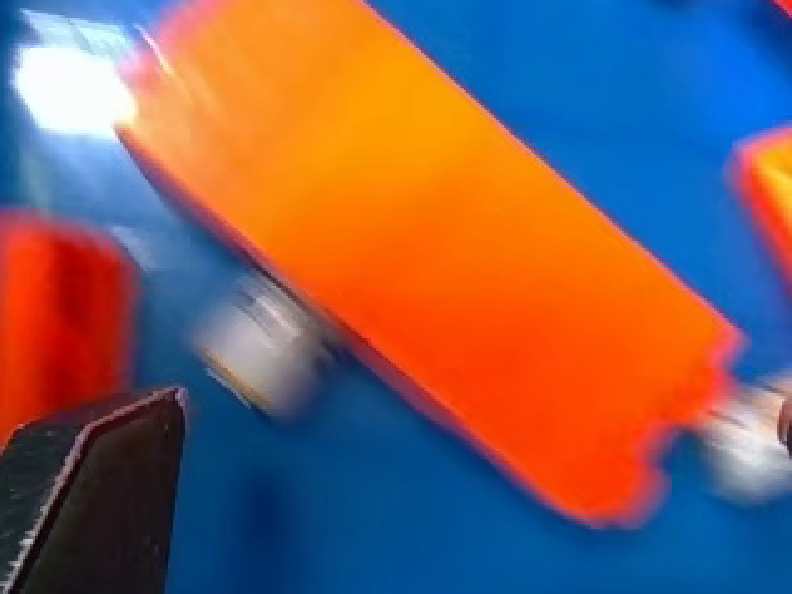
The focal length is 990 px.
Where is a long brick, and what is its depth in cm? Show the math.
Position in the image: (432, 284)
Endpoints: (345, 335), (520, 138)
Size in the image = √((520 − 345)² + (335 − 138)²) = 264 px
Actual size ≈ 3.2 cm
Depth = focal length × actual size ÷ size in the image = 990 × 3.2 ÷ 264 = 12.0 cm
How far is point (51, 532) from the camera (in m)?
0.068
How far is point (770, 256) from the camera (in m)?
0.136
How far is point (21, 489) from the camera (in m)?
0.071
